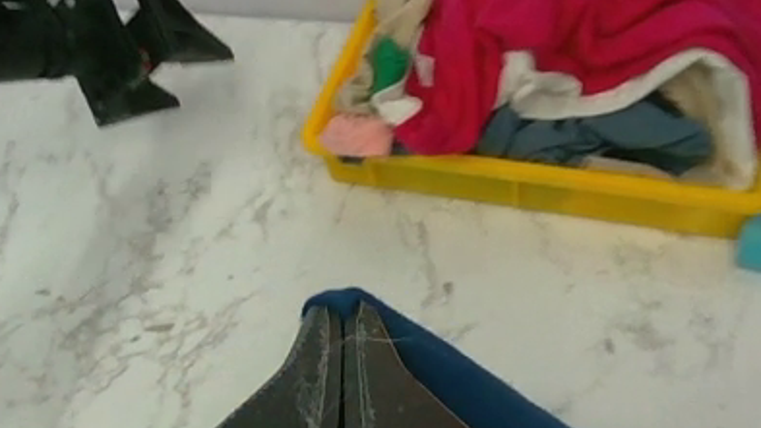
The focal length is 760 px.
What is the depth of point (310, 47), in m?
0.823
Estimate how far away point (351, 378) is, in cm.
10.5
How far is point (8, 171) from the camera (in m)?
0.782
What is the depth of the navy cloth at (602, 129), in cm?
54.7
